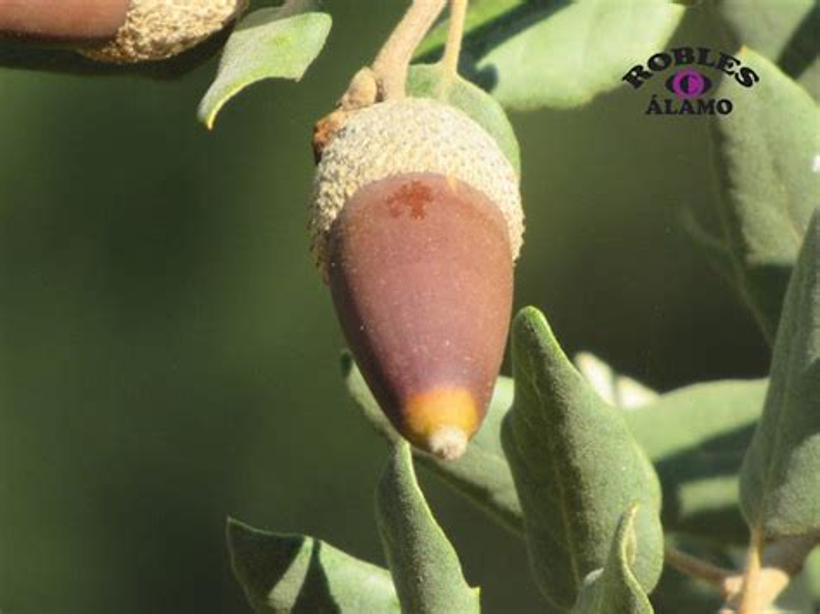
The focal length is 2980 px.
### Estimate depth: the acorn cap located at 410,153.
about 28.8 cm

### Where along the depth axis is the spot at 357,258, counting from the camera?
about 28.1 cm

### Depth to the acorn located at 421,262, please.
about 27.8 cm

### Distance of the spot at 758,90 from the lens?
about 33.2 cm

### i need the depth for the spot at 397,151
about 28.9 cm

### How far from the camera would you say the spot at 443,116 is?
about 29.5 cm

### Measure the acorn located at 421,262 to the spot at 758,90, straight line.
about 6.9 cm

